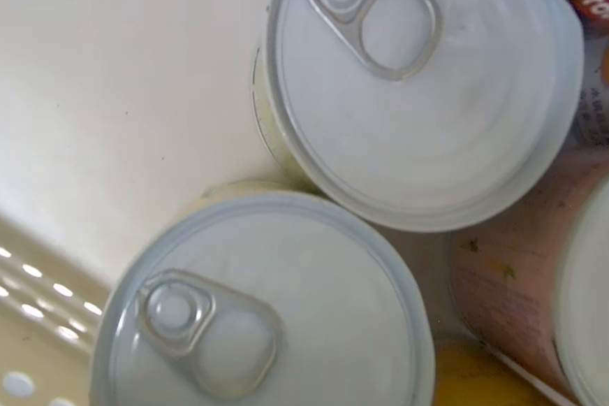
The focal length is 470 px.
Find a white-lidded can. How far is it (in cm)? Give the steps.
Location: (420, 62)
Opposite edges: (271, 9), (578, 91)
Apparent size = sqrt((578 - 271)**2 + (91 - 9)**2) = 318 px
Actual size ~ 7.5 cm
Distance from the camera = focal length * actual size / apparent size = 470 * 7.5 / 318 = 11.1 cm
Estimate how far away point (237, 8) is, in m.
0.160
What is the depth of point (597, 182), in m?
0.118
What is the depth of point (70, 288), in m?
0.156
